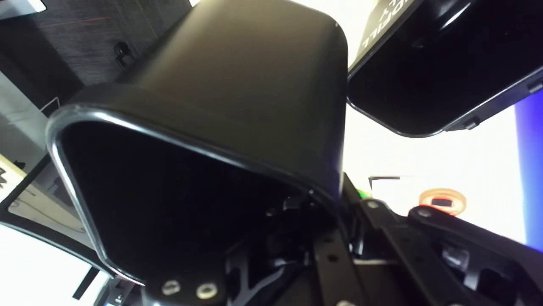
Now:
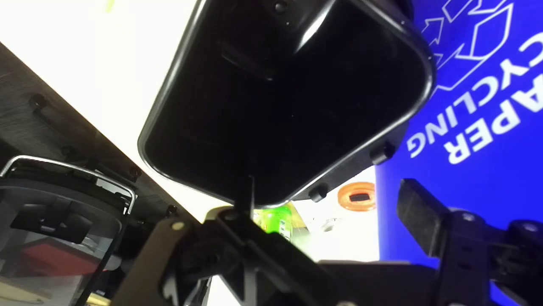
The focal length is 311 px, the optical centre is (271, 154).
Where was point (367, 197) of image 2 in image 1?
[449, 204]
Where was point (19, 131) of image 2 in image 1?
[95, 72]
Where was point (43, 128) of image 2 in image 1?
[117, 74]
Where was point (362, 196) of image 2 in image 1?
[444, 202]
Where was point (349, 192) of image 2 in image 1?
[431, 196]
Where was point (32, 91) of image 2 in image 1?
[119, 38]
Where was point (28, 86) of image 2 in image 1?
[117, 33]
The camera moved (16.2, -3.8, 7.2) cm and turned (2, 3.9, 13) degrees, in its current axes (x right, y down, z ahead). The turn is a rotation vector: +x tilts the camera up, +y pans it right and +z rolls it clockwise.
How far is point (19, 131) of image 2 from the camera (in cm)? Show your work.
Same point in image 1: (95, 72)
Lens distortion: small
Without the rotation = (95, 72) rotated by (-2, -3.9, -13) degrees = (54, 126)
Parallax in x = 54 - 19 = 35 px
Pixels from centre = 54 - 271 = -217 px
Depth = (focal length * move right - pixels from centre * move ahead) / parallax = (311 * 16.2 - (-217) * 7.2) / 35 = (5038.2 - (-1562.4)) / 35 = 6600.6 / 35 = 188.6 cm
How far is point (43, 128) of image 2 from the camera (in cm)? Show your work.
Same point in image 1: (117, 74)
Lens distortion: small
Without the rotation = (117, 74) rotated by (-2, -3.9, -13) degrees = (77, 123)
Parallax in x = 77 - 43 = 34 px
Pixels from centre = 77 - 271 = -194 px
Depth = (focal length * move right - pixels from centre * move ahead) / parallax = (311 * 16.2 - (-194) * 7.2) / 34 = (5038.2 - (-1396.8)) / 34 = 6435 / 34 = 189.3 cm
